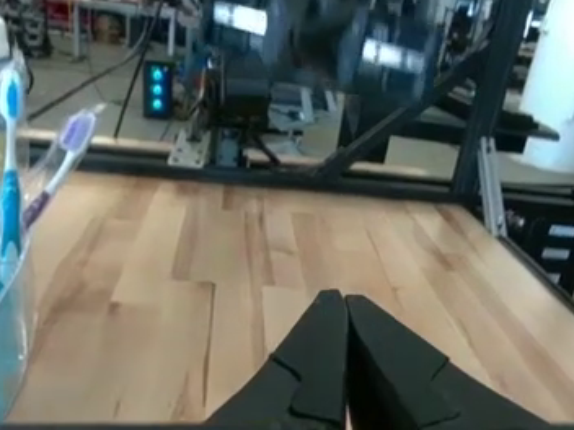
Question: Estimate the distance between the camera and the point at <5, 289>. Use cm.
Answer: 32 cm

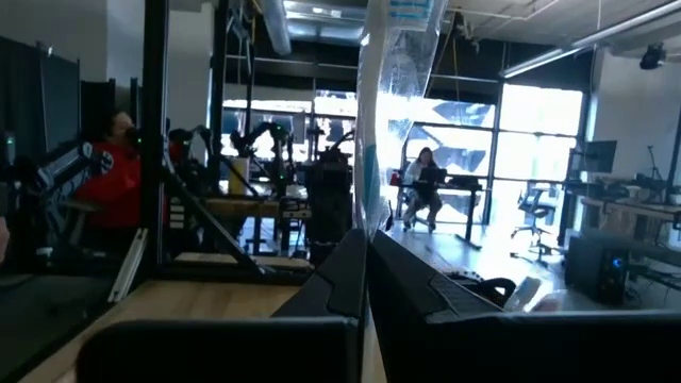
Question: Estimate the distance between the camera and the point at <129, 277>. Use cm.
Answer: 64 cm

